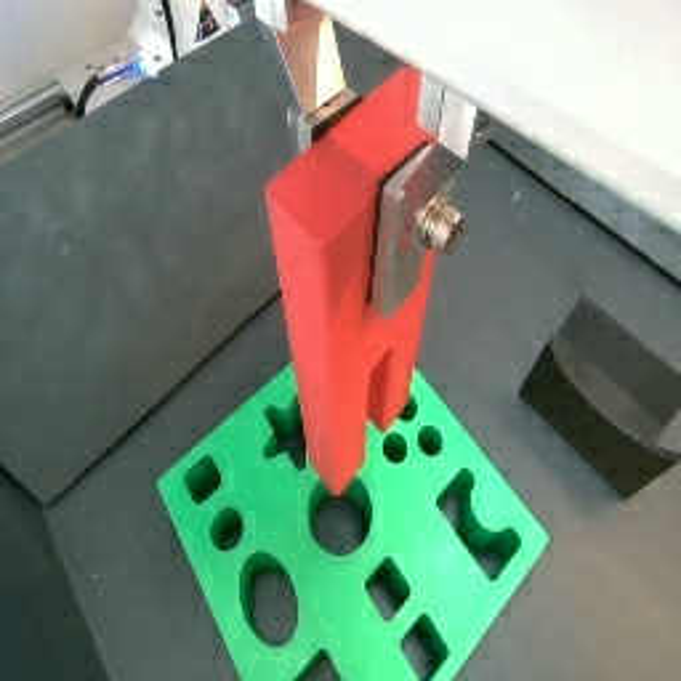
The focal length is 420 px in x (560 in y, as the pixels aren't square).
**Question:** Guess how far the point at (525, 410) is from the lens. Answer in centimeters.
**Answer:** 42.5 centimeters

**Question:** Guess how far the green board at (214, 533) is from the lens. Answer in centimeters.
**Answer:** 33.9 centimeters

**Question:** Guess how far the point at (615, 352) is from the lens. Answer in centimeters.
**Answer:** 42.2 centimeters

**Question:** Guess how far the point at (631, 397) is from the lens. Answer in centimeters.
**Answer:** 41.6 centimeters

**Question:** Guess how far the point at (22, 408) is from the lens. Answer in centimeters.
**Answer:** 36.0 centimeters

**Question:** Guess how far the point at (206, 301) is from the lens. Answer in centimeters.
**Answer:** 44.4 centimeters

